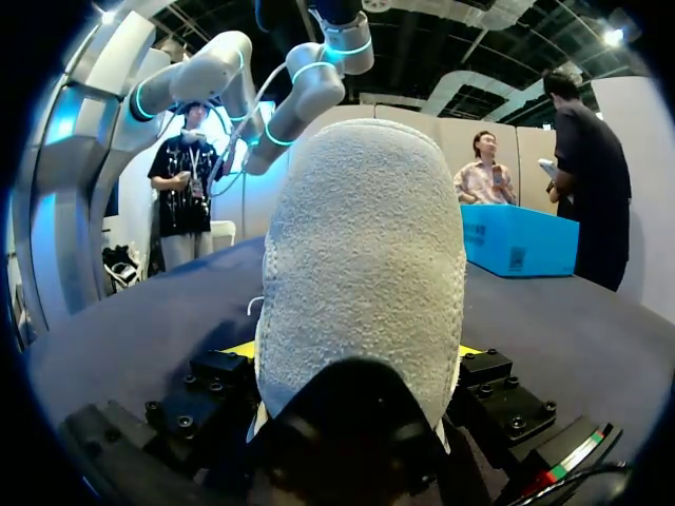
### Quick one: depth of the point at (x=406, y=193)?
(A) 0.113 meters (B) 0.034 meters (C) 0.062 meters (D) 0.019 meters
(C)

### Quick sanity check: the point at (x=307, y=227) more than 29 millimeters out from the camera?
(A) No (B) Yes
(B)

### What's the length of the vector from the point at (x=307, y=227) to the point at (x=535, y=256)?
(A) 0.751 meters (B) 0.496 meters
(B)

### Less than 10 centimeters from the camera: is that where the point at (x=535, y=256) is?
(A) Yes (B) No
(B)

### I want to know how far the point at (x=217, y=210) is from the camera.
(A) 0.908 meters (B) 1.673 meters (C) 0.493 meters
(B)

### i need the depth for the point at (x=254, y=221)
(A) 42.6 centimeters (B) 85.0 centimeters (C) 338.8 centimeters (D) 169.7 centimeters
(D)

